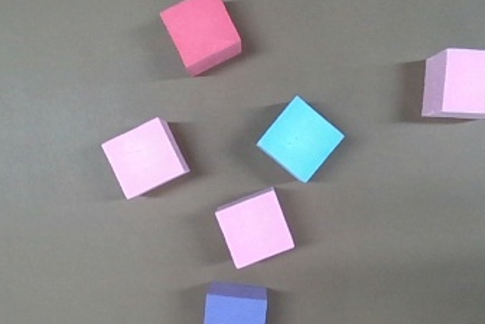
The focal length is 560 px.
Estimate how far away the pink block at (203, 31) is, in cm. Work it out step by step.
True size ≈ 6.0 cm
Endpoints: (174, 46), (230, 18)
Size in pixels = √((230 - 174)² + (46 - 18)²) = 63 px
Depth = focal length · true size / size in pixels = 560 · 6.0 / 63 = 53.3 cm
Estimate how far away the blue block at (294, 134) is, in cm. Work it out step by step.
True size ≈ 6.1 cm
Endpoints: (276, 119), (324, 160)
Size in pixels = √((324 - 276)² + (160 - 119)²) = 63 px
Depth = focal length · true size / size in pixels = 560 · 6.1 / 63 = 54.2 cm
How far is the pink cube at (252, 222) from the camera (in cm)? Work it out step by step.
True size ≈ 6.2 cm
Endpoints: (243, 199), (266, 258)
Size in pixels = √((266 - 243)² + (258 - 199)²) = 63 px
Depth = focal length · true size / size in pixels = 560 · 6.2 / 63 = 55.1 cm
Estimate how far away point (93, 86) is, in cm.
60.7
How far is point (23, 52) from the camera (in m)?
0.608
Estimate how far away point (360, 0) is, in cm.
58.8
